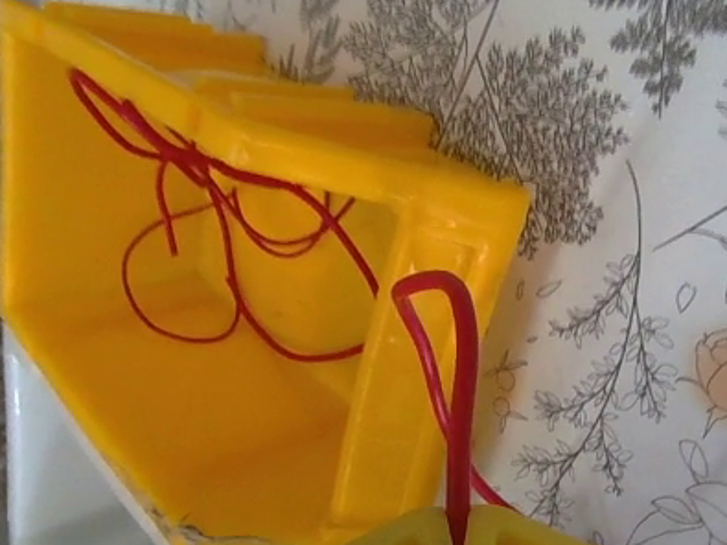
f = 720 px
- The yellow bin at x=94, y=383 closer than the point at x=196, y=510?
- No.
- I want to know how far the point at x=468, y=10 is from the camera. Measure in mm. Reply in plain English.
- The distance between the lens and the point at x=468, y=10 is 198mm.
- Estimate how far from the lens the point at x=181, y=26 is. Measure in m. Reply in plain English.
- The point at x=181, y=26 lies at roughly 0.243m from the camera.
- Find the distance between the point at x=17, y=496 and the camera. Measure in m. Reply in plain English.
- The distance between the lens and the point at x=17, y=496 is 0.325m.
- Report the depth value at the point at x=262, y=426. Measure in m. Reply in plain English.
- In this image, the depth of the point at x=262, y=426 is roughly 0.244m.
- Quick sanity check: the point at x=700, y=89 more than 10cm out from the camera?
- Yes.
